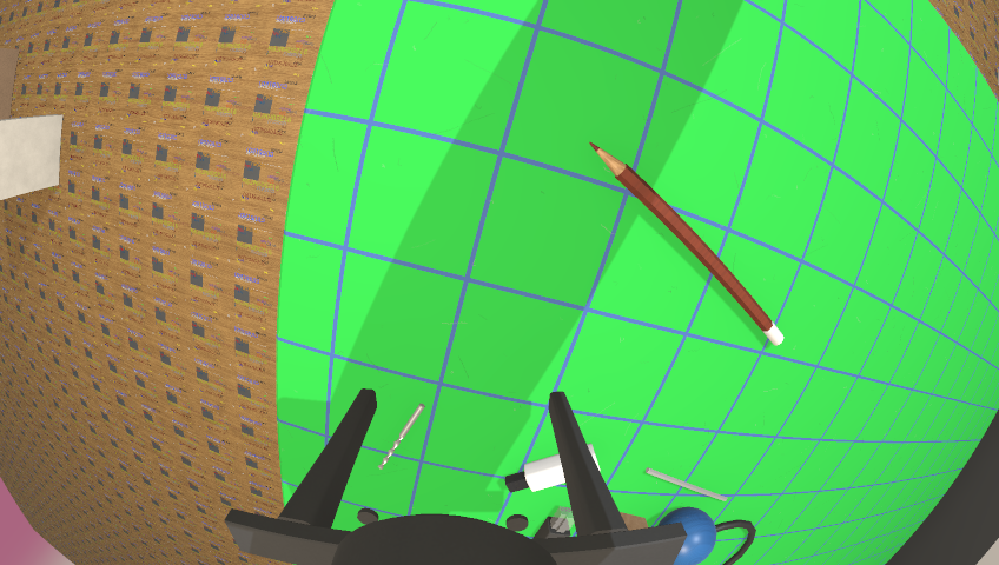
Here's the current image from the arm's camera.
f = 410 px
Need the vertical delta between the gripper's pointing axis and the pencil at (x=690, y=241) in gripper coordinates. In centimeters, please.
=> 6.5 centimeters up in the tool frame.
For this image, determine the depth of the drill bit at (x=403, y=433). In centimeters, please.
=> Around 19.7 centimeters.
Tell me the sideways distance I'd have to cover to line up with the ball at (x=696, y=532). In centimeters, please.
=> 13.6 centimeters right, approximately.
Tell me which way, left or right, the TCP should go for the plug at (x=556, y=524).
=> Right, no doubt.
How far do I need to slide sideways to line up with the plug at (x=541, y=473), in centimeters?
=> For the plug at (x=541, y=473): 3.8 centimeters right.
tell me up or down in the wrist image to point at the driver bit at (x=685, y=484)
=> The gripper should go down.
